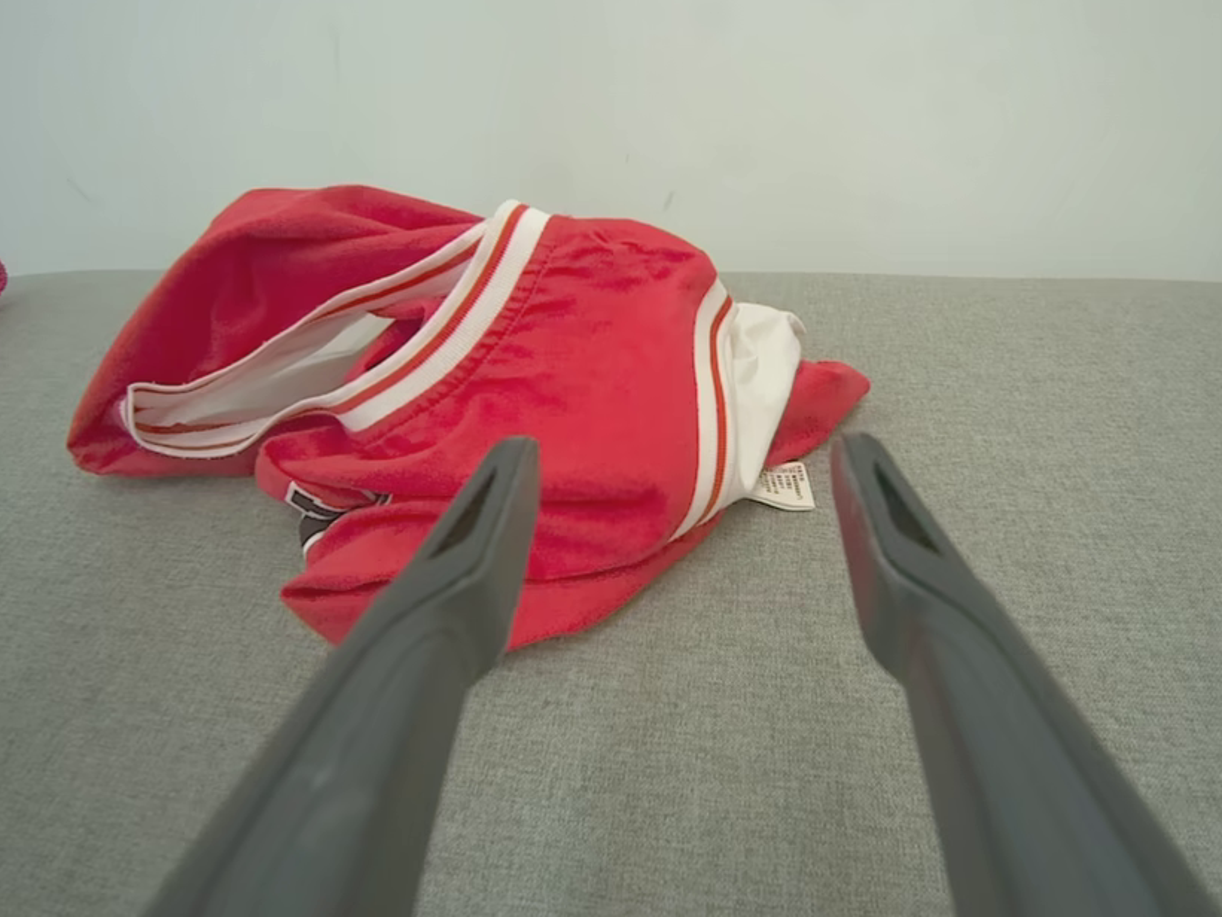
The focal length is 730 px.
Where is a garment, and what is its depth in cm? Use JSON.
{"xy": [375, 331], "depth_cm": 26.5}
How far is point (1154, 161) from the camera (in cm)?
54.7
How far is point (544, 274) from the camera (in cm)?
23.9
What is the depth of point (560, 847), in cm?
18.2
